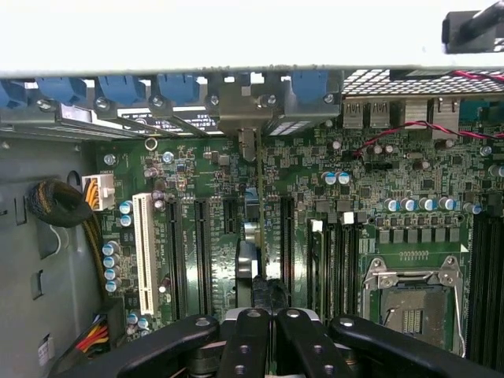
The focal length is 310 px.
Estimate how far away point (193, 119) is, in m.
0.135
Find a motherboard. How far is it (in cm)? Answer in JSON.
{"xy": [361, 231], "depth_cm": 22.8}
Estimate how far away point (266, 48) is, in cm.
7.0
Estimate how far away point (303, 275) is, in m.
0.230
